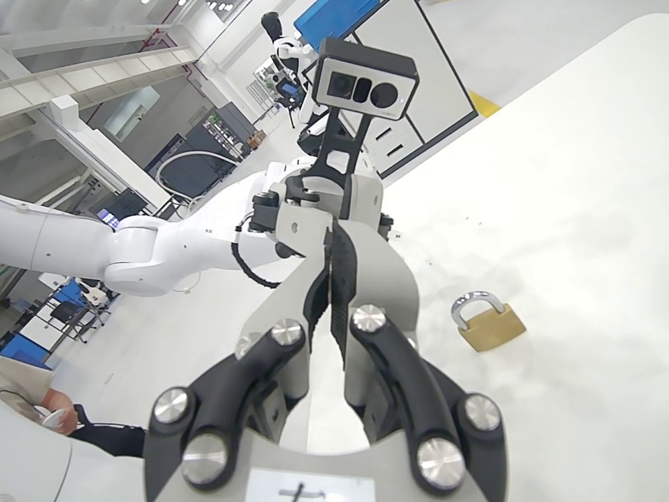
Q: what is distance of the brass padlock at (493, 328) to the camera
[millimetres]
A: 253 millimetres.
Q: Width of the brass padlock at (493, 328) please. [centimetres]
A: 4.4 centimetres.
